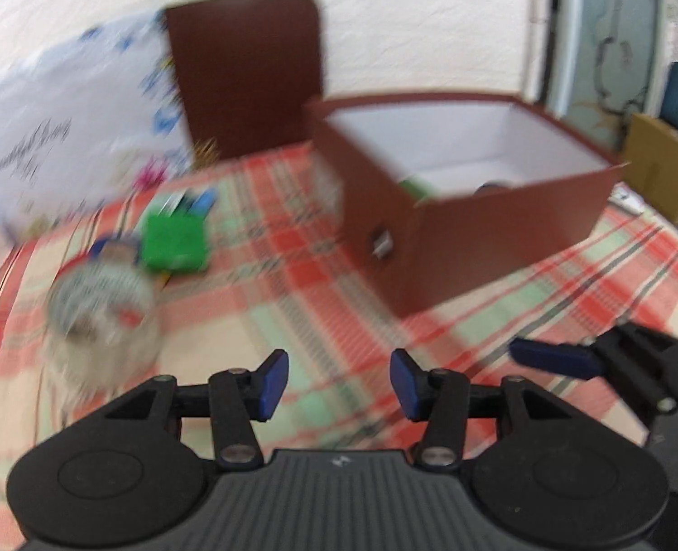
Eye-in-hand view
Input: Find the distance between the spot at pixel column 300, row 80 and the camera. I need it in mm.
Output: 409
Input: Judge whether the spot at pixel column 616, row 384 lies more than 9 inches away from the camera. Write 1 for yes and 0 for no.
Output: 0
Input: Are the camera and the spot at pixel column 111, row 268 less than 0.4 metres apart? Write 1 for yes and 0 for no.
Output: 1
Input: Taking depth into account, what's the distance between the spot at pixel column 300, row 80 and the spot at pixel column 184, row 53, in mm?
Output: 165
